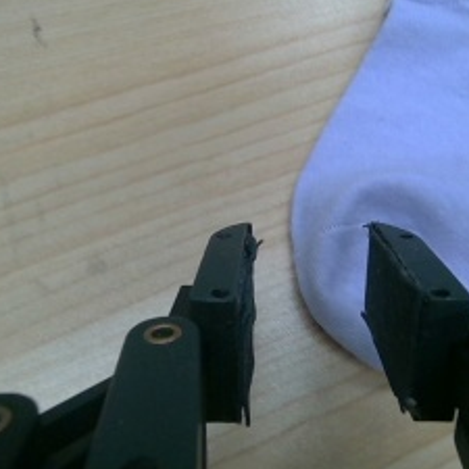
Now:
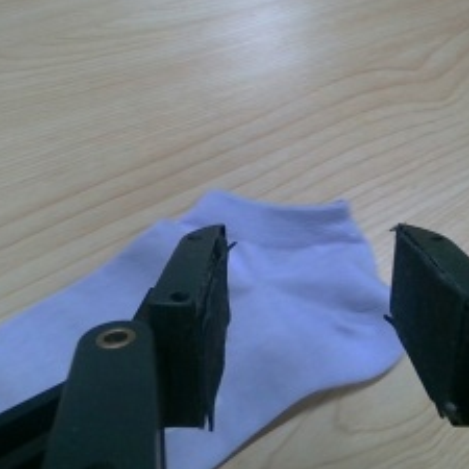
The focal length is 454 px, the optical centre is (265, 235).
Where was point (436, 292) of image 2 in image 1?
on the gripper
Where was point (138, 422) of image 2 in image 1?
on the gripper
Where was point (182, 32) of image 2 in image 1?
out of view
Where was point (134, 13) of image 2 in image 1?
out of view
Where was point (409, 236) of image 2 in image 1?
on the gripper
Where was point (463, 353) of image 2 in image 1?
on the gripper
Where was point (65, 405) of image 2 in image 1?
on the gripper
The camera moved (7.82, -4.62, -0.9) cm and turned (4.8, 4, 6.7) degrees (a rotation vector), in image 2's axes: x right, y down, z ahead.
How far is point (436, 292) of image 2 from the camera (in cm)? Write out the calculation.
Same point in image 1: it moves with the camera, so can't triangulate
Depth ≈ 8.2 cm
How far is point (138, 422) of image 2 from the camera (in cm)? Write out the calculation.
Same point in image 1: it moves with the camera, so can't triangulate
Depth ≈ 5.3 cm
